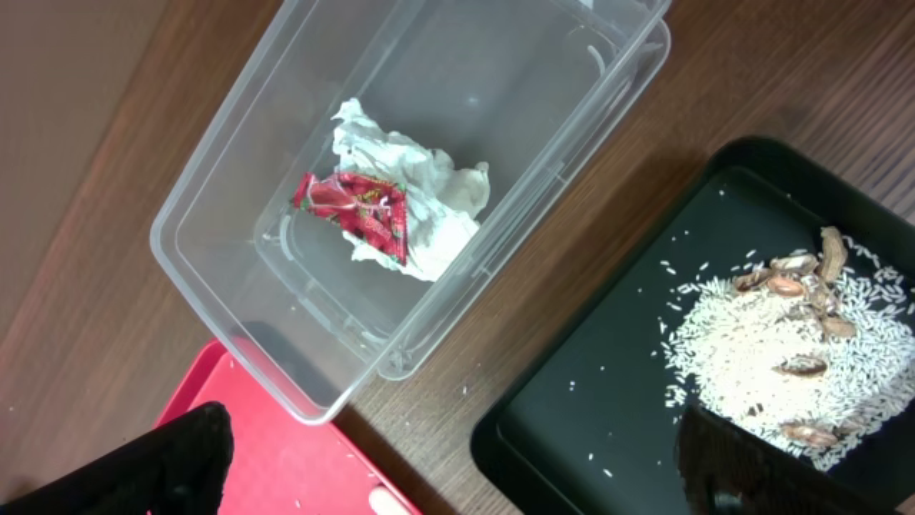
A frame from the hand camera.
**fingertips to the black tray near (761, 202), forward component along the gripper's pointing direction only in inches? Leave out the unit.**
8.0

**How far does the black tray sit to either side of the jaws in inches? Leave out the unit. Positive means left.**
-7.5

